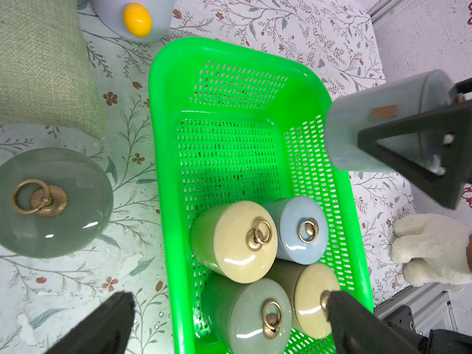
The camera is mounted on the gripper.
- If you want to line up with the tea canister seen at [377, 122], is it a left or a right move?
- right
- Quick check: fingertips to the tea canister seen at [377, 122], along the approach axis, how far? Roughly is fine.
- approx. 12 centimeters
- in my own camera frame should I move up or down so I'm pointing straight at the tea canister seen at [377, 122]
- up
